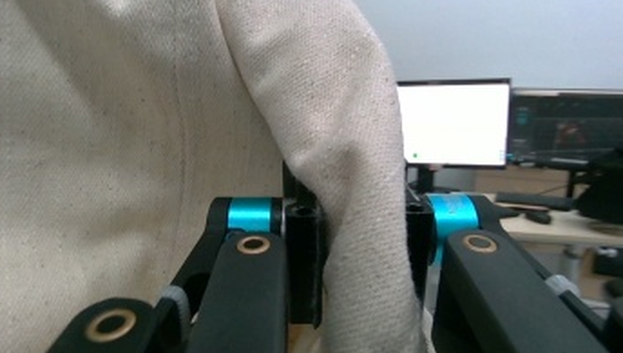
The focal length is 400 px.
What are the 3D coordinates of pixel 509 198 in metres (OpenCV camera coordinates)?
(0.849, 0.093, 1.709)

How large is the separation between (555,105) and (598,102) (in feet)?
0.479

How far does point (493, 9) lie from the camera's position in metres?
2.591

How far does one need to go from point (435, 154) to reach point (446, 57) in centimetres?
136.2

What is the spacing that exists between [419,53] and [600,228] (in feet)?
5.889

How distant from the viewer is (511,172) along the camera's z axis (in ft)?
7.771

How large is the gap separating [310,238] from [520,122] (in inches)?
72.75

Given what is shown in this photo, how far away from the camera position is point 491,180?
7.911 feet

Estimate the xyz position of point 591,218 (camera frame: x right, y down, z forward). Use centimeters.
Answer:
(96.3, 14.3, 137.8)

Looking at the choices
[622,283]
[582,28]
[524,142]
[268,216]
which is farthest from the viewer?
[582,28]

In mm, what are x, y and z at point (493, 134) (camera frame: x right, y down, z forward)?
(743, -171, 1622)

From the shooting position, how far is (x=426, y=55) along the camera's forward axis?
2.798 m

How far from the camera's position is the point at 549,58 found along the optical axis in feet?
8.306

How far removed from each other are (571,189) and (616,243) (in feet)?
1.676

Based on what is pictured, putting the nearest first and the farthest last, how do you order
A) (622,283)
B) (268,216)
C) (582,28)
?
(268,216) → (622,283) → (582,28)

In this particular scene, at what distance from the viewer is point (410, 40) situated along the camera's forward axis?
281.3 centimetres

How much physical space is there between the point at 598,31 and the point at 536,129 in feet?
4.191

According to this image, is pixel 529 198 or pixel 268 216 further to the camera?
pixel 529 198

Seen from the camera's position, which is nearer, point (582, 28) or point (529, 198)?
point (529, 198)

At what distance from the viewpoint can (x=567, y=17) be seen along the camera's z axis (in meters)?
2.446

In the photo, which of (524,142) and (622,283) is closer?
(622,283)

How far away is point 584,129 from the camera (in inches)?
63.03

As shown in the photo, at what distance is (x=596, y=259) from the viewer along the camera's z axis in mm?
2159
